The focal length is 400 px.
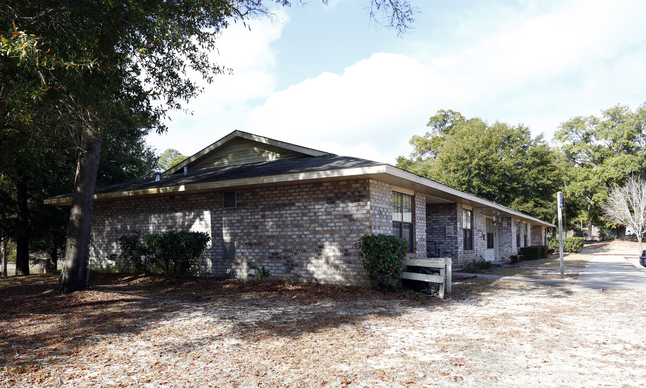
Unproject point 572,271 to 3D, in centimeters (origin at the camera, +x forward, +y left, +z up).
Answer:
(1617, -1010, -315)

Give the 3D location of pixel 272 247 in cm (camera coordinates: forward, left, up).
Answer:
(1137, 143, -153)

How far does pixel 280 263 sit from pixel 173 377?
7.04 metres

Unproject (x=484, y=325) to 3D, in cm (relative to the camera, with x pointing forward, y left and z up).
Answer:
(659, -266, -216)

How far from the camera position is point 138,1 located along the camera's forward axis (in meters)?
7.96

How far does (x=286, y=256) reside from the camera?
1110cm

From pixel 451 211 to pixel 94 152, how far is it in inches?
506

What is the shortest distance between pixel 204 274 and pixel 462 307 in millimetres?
7940

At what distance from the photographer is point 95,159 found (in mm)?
10430

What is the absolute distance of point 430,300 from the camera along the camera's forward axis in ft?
29.5

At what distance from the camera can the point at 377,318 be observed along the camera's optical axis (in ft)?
22.9

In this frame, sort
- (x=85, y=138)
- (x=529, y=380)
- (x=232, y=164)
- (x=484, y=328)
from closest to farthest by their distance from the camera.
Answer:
(x=529, y=380)
(x=484, y=328)
(x=85, y=138)
(x=232, y=164)

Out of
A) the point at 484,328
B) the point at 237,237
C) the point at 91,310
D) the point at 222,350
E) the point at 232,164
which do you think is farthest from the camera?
the point at 232,164

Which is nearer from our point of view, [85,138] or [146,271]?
[85,138]

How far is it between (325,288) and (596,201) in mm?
46757

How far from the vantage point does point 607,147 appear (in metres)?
48.2

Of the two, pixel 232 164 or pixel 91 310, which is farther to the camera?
pixel 232 164

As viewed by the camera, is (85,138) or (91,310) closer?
(91,310)

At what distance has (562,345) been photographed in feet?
17.6

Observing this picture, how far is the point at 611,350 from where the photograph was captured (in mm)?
5152

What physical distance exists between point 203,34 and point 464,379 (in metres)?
9.60

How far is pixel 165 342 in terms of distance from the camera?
5398mm

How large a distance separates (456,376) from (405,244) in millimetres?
5694
